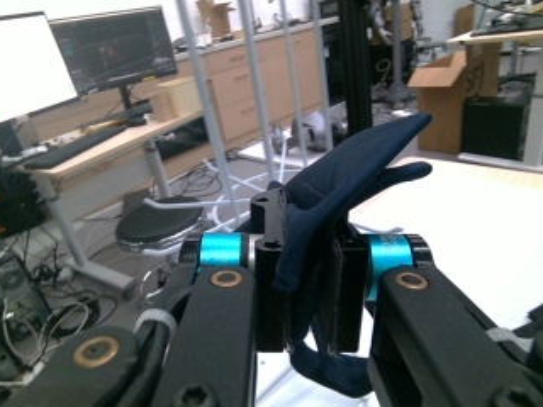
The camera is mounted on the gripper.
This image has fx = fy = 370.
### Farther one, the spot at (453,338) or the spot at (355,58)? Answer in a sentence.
My answer is the spot at (355,58).

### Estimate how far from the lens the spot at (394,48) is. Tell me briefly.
Somewhere near 3.40 metres.

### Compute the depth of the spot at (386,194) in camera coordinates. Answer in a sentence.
That's 0.68 metres.

